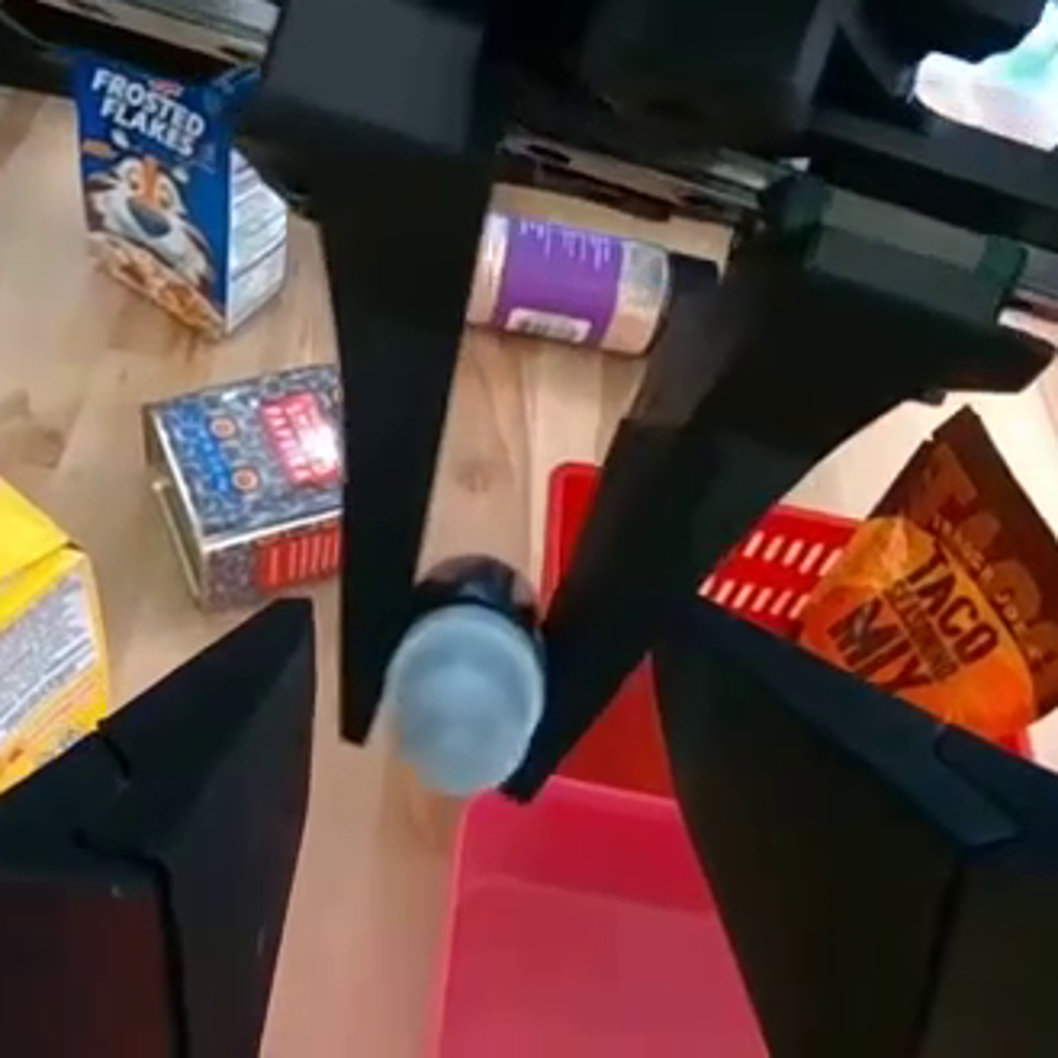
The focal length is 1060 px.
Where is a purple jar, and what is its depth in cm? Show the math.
Position in the image: (561, 271)
Edge pixels: (560, 343), (582, 229)
Apparent size = sqrt((582 - 560)^2 + (343 - 229)^2) = 116 px
Physical size: about 4.7 cm
Depth = focal length * physical size / apparent size = 1060 * 4.7 / 116 = 42.9 cm
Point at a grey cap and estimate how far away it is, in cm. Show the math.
Position in the image: (464, 683)
Edge pixels: (384, 678), (545, 678)
Apparent size = 545 - 384 = 161 px
Physical size: about 1.8 cm
Depth = focal length * physical size / apparent size = 1060 * 1.8 / 161 = 11.9 cm
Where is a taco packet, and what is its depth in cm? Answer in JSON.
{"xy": [963, 625], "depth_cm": 30.5}
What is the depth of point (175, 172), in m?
0.38
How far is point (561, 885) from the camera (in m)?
0.32
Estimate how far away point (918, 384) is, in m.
0.11
